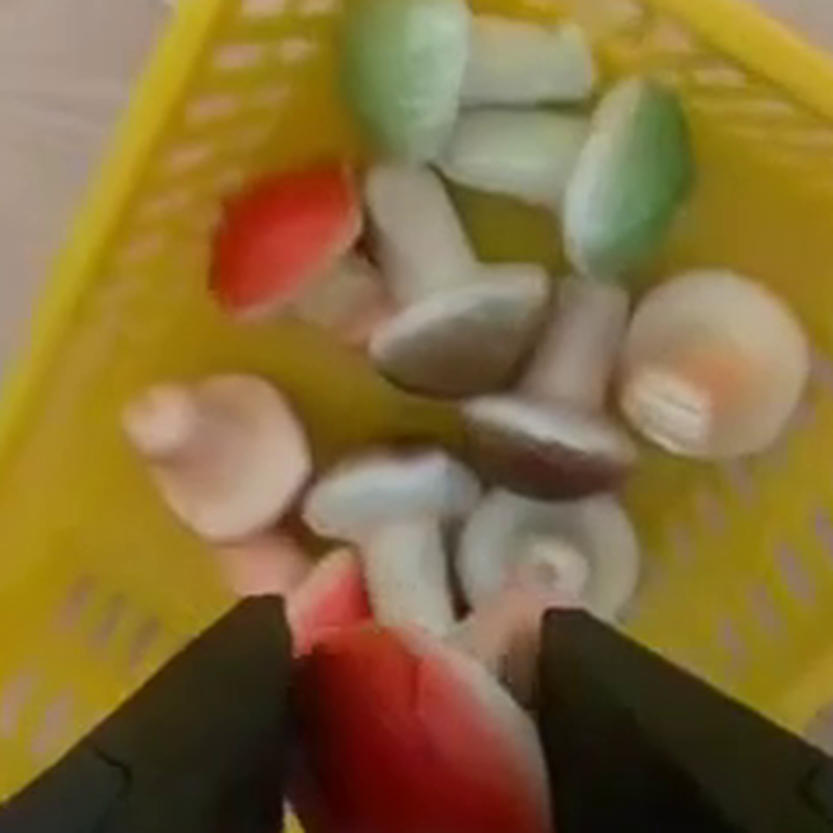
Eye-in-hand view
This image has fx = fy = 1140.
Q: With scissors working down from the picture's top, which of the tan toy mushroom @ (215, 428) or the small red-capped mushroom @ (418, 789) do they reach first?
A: the tan toy mushroom
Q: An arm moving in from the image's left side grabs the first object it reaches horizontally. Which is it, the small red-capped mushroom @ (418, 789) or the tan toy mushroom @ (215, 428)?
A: the tan toy mushroom
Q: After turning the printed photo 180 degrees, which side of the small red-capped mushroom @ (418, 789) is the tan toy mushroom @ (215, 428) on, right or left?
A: right
